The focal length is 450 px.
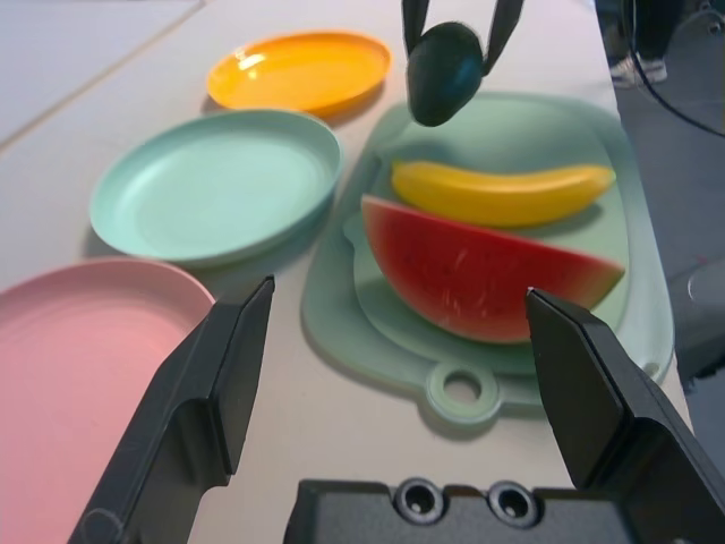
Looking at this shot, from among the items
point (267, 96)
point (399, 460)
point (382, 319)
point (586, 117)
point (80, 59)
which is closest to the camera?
point (399, 460)

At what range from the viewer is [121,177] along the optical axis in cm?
36.1

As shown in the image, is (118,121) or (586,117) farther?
(118,121)

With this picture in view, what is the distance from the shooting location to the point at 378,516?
2.24 inches

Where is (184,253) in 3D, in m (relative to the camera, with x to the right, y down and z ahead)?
(-0.124, -0.015, 0.311)

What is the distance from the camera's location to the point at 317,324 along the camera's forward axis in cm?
26.0

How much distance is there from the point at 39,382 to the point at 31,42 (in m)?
0.726

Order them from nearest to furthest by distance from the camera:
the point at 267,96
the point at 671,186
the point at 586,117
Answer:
1. the point at 586,117
2. the point at 267,96
3. the point at 671,186

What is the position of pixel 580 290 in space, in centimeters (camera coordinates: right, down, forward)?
(9.2, 0.7, 18.7)

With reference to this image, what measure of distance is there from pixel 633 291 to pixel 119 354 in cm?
29.3

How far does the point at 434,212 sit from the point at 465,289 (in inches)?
4.15

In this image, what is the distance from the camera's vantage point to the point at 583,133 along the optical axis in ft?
1.178

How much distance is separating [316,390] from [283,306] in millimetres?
63

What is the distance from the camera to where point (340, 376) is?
23.6 cm

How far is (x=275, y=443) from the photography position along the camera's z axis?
215 mm

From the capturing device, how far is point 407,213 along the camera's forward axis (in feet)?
0.729

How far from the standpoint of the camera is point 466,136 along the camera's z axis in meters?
0.379

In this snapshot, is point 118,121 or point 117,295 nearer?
point 117,295

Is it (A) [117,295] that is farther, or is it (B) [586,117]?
(B) [586,117]

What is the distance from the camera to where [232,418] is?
0.091m

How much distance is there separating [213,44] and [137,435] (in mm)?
643

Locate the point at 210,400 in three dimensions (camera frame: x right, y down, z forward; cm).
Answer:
(-2.7, 2.3, 8.0)
